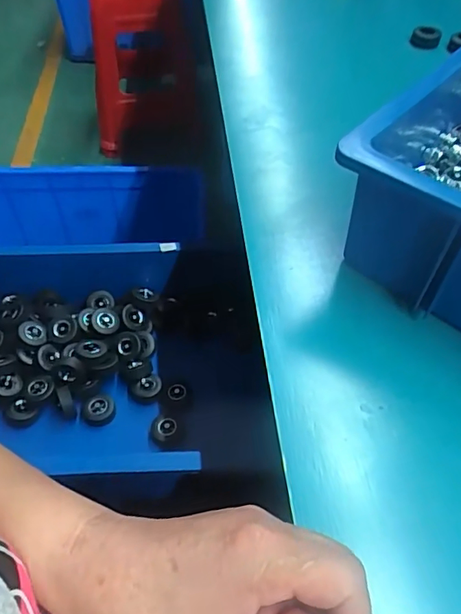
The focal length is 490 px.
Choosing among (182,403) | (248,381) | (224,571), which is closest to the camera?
(224,571)

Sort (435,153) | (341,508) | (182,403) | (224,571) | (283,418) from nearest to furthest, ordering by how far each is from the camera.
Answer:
(224,571) → (341,508) → (283,418) → (435,153) → (182,403)

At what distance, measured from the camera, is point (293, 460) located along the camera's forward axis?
305 mm

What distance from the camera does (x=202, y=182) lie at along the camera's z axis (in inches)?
48.10

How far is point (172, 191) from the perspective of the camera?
1211 mm

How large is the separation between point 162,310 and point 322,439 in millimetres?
395

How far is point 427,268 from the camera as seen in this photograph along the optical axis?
35.2 centimetres

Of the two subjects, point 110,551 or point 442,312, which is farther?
point 442,312

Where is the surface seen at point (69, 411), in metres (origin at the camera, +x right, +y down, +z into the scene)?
(-0.187, 0.122, 0.573)

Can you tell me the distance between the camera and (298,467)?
0.303 meters

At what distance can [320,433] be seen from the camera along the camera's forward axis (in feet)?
1.048

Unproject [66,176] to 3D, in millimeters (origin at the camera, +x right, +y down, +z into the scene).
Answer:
(-369, -293, 1108)

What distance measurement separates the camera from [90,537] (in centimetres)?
20.7

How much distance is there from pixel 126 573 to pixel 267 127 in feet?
1.617

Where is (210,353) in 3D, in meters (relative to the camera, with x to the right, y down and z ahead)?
(-0.028, 0.064, 0.686)

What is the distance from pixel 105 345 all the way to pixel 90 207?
699 millimetres

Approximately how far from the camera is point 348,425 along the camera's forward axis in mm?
327

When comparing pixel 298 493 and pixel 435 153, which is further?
pixel 435 153

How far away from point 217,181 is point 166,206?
0.144 m

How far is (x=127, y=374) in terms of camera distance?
0.602 metres

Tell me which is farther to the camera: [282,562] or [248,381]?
[248,381]

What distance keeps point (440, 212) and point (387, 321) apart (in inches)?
4.09
